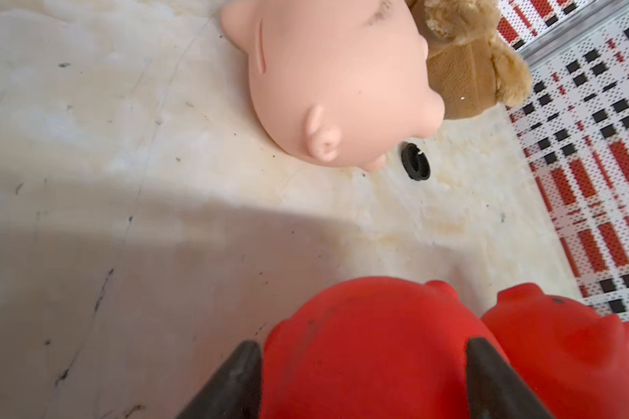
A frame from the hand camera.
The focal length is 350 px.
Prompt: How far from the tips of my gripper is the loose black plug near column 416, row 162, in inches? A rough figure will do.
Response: Estimated at 10 inches.

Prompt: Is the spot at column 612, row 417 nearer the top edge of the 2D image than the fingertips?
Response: No.

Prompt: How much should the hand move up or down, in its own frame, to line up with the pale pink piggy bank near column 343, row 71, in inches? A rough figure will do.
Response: The gripper should go 2 inches up.

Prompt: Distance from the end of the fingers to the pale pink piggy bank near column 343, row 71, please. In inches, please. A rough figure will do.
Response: It measures 4 inches.

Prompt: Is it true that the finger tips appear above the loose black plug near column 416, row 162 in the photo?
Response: No.

